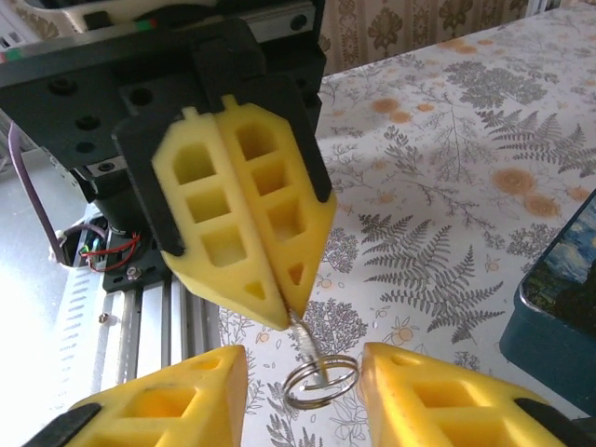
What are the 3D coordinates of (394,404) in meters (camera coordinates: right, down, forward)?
(0.017, 0.032, 0.064)

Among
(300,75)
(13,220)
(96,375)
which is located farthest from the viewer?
(13,220)

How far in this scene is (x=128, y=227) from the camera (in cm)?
40.1

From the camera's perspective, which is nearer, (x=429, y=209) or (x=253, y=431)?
(x=253, y=431)

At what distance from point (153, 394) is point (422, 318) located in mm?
257

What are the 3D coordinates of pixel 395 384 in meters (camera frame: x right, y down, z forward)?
(0.018, 0.031, 0.069)

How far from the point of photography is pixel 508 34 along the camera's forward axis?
1.979 ft

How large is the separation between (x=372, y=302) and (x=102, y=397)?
263mm

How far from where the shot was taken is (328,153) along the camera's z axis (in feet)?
1.53

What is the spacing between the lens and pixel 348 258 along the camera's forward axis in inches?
13.55

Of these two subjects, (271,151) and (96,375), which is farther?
(96,375)

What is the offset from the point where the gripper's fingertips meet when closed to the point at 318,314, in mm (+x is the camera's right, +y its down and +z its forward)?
(14, 42, 216)

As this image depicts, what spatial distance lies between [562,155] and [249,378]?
1.278ft

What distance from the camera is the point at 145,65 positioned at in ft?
0.33

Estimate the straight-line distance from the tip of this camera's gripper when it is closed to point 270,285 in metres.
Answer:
0.02

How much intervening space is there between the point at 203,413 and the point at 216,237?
0.05 m

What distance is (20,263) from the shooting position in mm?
433

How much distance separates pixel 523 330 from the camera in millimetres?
221

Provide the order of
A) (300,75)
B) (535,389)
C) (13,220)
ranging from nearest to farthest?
(300,75)
(535,389)
(13,220)

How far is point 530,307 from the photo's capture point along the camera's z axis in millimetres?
204

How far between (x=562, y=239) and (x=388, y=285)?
0.13 meters

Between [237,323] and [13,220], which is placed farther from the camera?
[13,220]

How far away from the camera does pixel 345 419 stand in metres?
0.25

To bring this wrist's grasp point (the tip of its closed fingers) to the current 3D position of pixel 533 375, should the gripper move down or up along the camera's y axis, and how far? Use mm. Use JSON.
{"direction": "down", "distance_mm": 68}

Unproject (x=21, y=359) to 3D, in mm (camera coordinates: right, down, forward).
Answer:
(-260, 127, 335)

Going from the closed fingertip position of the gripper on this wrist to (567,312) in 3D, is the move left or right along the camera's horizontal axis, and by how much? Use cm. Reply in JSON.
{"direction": "right", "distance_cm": 14.5}

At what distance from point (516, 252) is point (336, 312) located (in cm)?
16.5
